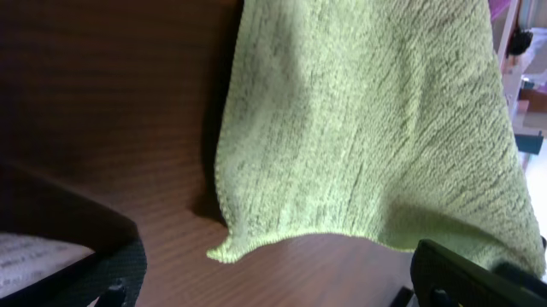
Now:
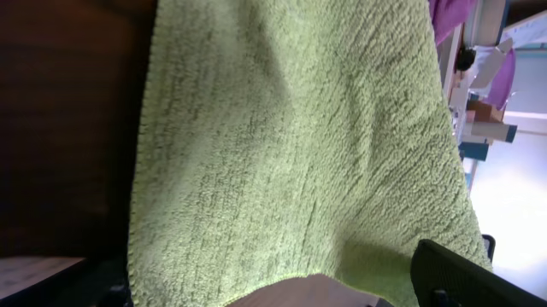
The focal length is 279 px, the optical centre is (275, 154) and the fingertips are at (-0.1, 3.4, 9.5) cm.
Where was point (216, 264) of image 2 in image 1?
[277, 196]
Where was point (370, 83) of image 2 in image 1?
[422, 46]
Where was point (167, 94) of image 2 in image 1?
[251, 49]
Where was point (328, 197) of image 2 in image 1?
[374, 160]
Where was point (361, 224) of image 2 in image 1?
[405, 187]
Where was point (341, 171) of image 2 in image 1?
[388, 135]
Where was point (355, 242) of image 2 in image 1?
[398, 206]
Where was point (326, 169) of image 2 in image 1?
[374, 132]
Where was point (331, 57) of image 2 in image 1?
[384, 23]
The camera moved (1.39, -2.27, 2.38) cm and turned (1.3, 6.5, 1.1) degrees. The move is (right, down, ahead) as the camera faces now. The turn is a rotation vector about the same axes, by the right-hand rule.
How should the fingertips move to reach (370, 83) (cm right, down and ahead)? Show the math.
In image 1: (422, 46)
Lens distortion: small, but the parallax is too slight for a reliable depth
Depth by eye ≈ 16.4 cm
Right of the camera = (x − centre x) × depth / focal length = (370 − 275) × 16.4 / 279 = 5.6 cm
Down from the camera = (y − centre y) × depth / focal length = (83 − 154) × 16.4 / 279 = -4.2 cm
From the fingertips = (right, down, depth) − fingertips = (5.6, -4.2, 16.4) − (-0.1, 3.4, 9.5) = (5.7, -7.6, 6.9) cm
Is that point where the fingertips would close? no
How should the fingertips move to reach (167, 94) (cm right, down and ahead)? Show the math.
In image 1: (251, 49)
Lens distortion: small
With the camera's turn undone = (251, 49) rotated by (-1.3, -6.5, -1.1) degrees = (217, 55)
Shift in x = 217 − 167 = 50 px
Pixels from centre = 217 − 275 = -58 px
Depth = (focal length × move right − pixels from centre × move ahead) / shift = (279 × 1.39 − (-58) × 2.38) / 50 = (387.81 − (-138.04)) / 50 = 525.85 / 50 = 10.5 cm
Right of the camera = (x − centre x) × depth / focal length = (167 − 275) × 10.5 / 279 = -4.1 cm
Down from the camera = (y − centre y) × depth / focal length = (94 − 154) × 10.5 / 279 = -2.3 cm
From the fingertips = (right, down, depth) − fingertips = (-4.1, -2.3, 10.5) − (-0.1, 3.4, 9.5) = (-4.0, -5.7, 1.0) cm
Is that point where the fingertips would close? no
